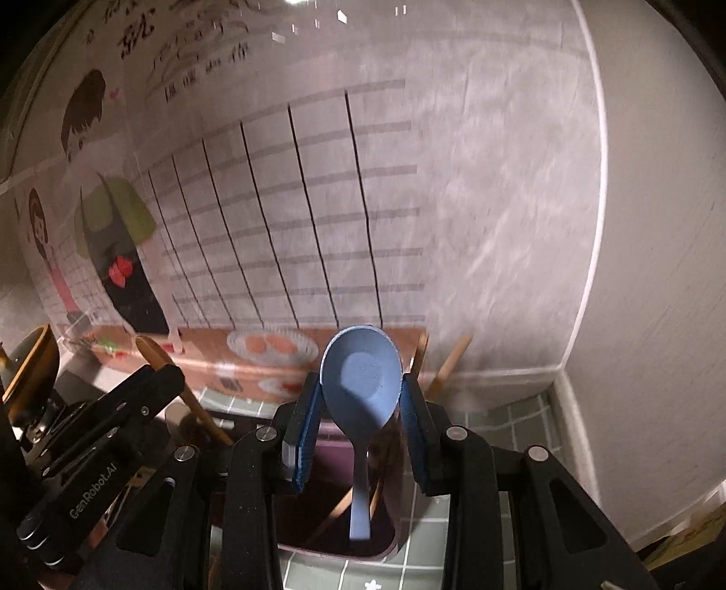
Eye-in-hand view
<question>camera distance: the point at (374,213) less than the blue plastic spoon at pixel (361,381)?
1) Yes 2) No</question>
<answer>2</answer>
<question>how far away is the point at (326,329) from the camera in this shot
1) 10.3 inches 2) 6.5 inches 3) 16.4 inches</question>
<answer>1</answer>
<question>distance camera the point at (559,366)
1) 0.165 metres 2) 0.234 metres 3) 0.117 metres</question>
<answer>2</answer>
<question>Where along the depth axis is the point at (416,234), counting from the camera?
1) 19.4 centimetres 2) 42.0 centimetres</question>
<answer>1</answer>
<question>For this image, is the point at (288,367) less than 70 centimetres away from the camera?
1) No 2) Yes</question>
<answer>2</answer>
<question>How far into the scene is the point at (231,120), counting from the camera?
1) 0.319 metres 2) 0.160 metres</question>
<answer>2</answer>
